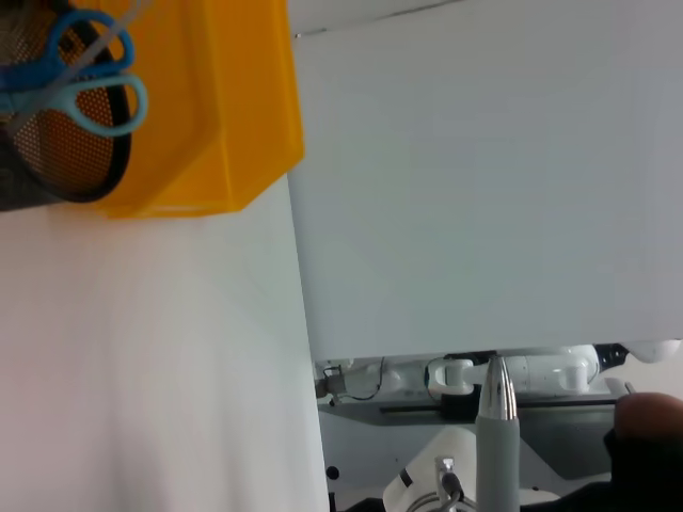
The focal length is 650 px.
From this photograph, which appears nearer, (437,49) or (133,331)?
(133,331)

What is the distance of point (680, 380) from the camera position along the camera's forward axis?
6.619ft

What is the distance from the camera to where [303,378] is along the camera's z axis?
2.520ft

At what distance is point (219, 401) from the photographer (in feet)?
1.850

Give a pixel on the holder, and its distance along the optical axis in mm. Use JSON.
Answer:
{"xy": [43, 160], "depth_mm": 280}

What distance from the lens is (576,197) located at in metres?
0.718

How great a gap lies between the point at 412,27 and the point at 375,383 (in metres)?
1.281

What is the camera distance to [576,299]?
28.62 inches

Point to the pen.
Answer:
(498, 449)

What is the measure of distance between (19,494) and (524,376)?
1617 mm

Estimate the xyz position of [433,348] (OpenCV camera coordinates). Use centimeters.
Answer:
(11.9, 10.7, 77.9)

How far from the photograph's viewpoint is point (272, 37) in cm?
47.5

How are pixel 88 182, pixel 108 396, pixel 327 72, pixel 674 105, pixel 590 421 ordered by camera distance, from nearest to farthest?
pixel 88 182
pixel 108 396
pixel 674 105
pixel 327 72
pixel 590 421

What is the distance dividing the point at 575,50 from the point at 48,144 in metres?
0.597

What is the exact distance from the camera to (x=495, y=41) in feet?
2.402

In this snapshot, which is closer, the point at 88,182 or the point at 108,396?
the point at 88,182

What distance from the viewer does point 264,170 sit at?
483 mm

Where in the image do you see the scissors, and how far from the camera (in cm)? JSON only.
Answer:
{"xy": [80, 86], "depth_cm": 27.9}

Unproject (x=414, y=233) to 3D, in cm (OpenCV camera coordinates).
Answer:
(9.6, -3.1, 77.3)

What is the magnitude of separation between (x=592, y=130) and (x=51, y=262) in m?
0.567
